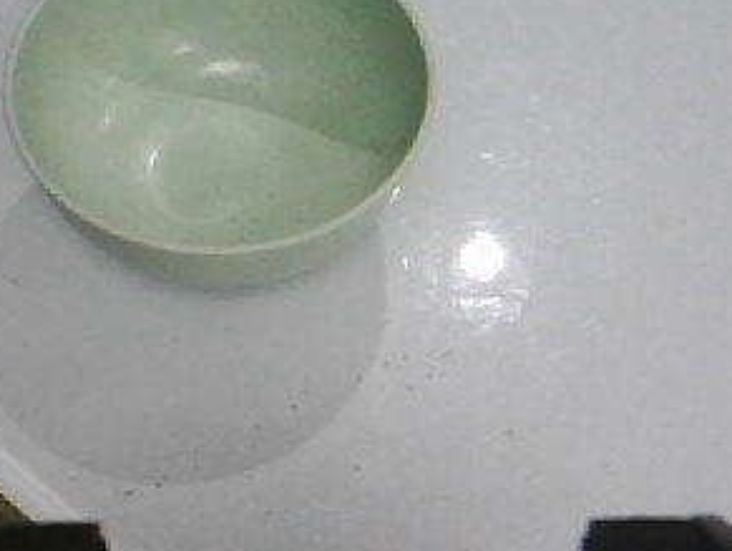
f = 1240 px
Pixel (69, 345) or pixel (685, 41): which one is farther away from the camera?
pixel (685, 41)
What distance separates pixel (33, 345) from the camera? Round it. Don't use digits.
forty centimetres
Pixel (620, 212) and pixel (64, 436): distance? Round it. Don't use digits.
twenty-one centimetres
Let me know the depth of pixel (620, 413). Round it. Don't use digits.
forty centimetres
